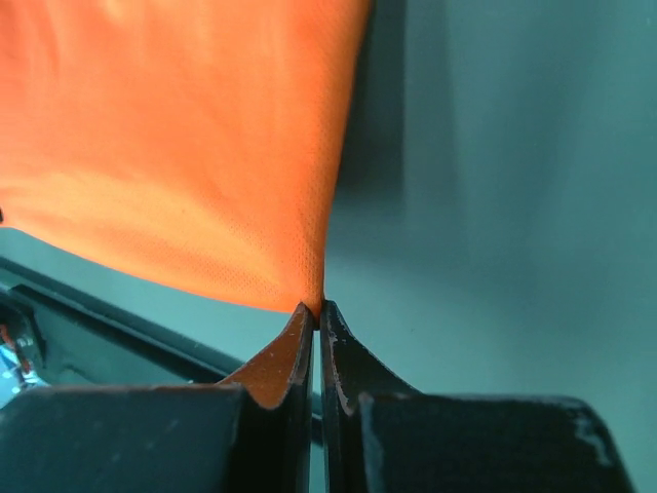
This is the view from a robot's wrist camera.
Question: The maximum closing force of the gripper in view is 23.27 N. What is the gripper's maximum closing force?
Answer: 23.27 N

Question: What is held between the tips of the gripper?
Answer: a piece of orange fabric

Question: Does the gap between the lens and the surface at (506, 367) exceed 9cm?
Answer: Yes.

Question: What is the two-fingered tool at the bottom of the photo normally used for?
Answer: gripping and picking up objects

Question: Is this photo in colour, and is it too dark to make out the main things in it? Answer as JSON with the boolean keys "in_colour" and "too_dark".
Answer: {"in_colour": true, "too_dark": false}

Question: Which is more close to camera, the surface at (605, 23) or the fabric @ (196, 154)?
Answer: surface at (605, 23)

